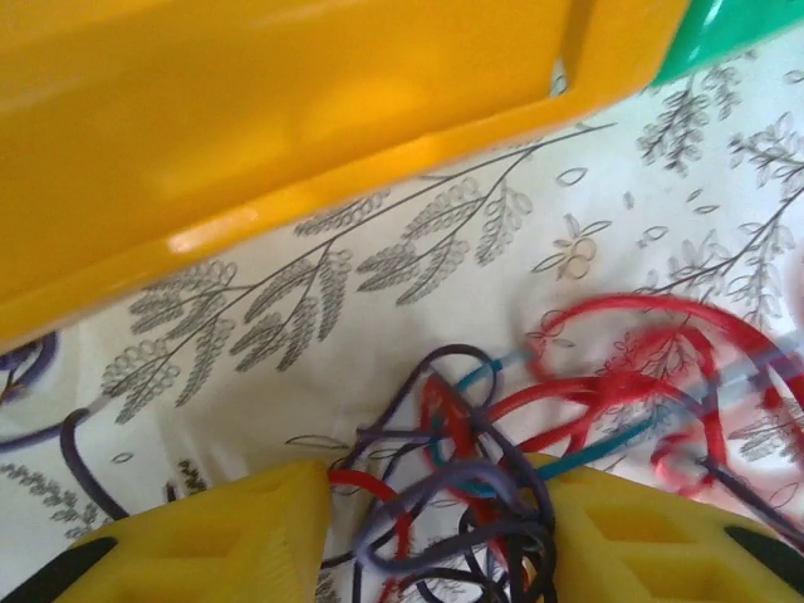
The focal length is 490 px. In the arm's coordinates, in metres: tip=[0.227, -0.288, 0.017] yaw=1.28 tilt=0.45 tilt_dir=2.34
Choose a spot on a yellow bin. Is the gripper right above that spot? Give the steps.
Yellow bin: pixel (314, 113)
Where the gripper would land: (409, 470)
Error right in the image ≈ -0.019 m
Error up in the image ≈ 0.058 m
Image right, in the arm's axes = (cos(yaw), sin(yaw)) = (cos(1.28), sin(1.28)) = (0.287, 0.958)
Image up, in the arm's axes = (-sin(yaw), cos(yaw)) = (-0.958, 0.287)
Move = error right × image right + error up × image up = -0.019 × (0.287, 0.958) + 0.058 × (-0.958, 0.287) = (-0.061, -0.002) m
Target = tip + move = (0.227, -0.288) + (-0.061, -0.002) = (0.166, -0.290) m
Distance to move = √((-0.061)² + (-0.002)²) = 0.061 m
Lined up (within 0.02 m)? 0.061 ≥ 0.02, so no
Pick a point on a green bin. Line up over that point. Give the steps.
Green bin: pixel (735, 32)
Where the gripper would land: (409, 470)
Error right in the image ≈ 0.037 m
Error up in the image ≈ 0.072 m
Image right, in the arm's axes = (cos(yaw), sin(yaw)) = (cos(1.28), sin(1.28)) = (0.287, 0.958)
Image up, in the arm's axes = (-sin(yaw), cos(yaw)) = (-0.958, 0.287)
Move = error right × image right + error up × image up = 0.037 × (0.287, 0.958) + 0.072 × (-0.958, 0.287) = (-0.058, 0.056) m
Target = tip + move = (0.227, -0.288) + (-0.058, 0.056) = (0.169, -0.232) m
Distance to move = √((-0.058)² + 0.056²) = 0.081 m
Lined up before the move (within 0.02 m)? 0.081 ≥ 0.02, so no
